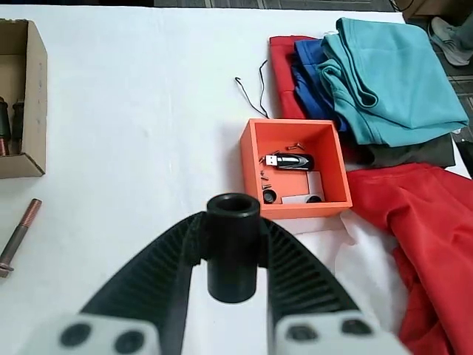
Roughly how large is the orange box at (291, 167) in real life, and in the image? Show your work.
Real size ~ 10.8 cm
Edge pixels: (243, 170), (343, 164)
Apparent size = sqrt((343 - 243)**2 + (170 - 164)**2) = 100 px
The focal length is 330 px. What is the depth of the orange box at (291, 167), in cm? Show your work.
Depth = focal length * real size / apparent size = 330 * 10.8 / 100 = 35.6 cm
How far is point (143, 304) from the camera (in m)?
0.087
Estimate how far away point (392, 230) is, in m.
0.331
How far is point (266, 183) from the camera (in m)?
0.380
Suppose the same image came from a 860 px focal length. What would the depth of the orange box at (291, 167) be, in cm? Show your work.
Depth = focal length * real size / apparent size = 860 * 10.8 / 100 = 92.9 cm
